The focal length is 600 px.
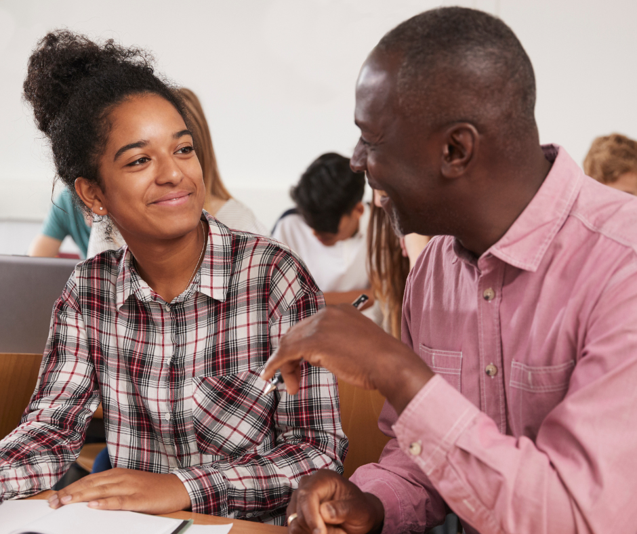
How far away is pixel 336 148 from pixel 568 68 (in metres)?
1.68

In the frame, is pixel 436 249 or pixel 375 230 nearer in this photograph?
pixel 436 249

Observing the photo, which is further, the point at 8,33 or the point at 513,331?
the point at 8,33

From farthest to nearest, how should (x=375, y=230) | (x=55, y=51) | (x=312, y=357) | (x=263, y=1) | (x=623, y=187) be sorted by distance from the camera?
1. (x=263, y=1)
2. (x=623, y=187)
3. (x=375, y=230)
4. (x=55, y=51)
5. (x=312, y=357)

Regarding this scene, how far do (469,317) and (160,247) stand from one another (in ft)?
2.06

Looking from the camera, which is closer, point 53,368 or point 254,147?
point 53,368

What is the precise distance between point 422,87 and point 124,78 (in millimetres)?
703

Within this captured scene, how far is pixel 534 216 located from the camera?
2.55 feet

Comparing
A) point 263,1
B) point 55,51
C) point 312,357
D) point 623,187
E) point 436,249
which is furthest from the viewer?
point 263,1

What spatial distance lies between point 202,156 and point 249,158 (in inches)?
87.7

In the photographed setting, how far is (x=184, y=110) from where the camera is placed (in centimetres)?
128

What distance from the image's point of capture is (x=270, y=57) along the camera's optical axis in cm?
438

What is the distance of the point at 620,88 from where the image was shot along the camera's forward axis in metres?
4.06

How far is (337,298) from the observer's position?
2.60 meters

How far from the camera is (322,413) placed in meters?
1.08

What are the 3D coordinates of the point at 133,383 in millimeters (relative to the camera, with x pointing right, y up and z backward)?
(-362, -227, -1176)

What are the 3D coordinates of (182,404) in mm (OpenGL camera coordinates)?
(-257, -261, -1142)

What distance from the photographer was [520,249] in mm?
784

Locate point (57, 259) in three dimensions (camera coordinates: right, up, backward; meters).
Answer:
(-0.81, 0.02, -1.87)

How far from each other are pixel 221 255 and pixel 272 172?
3.35m

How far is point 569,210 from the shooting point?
0.78m

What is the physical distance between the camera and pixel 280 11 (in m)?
4.38

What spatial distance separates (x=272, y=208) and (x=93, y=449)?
273 cm
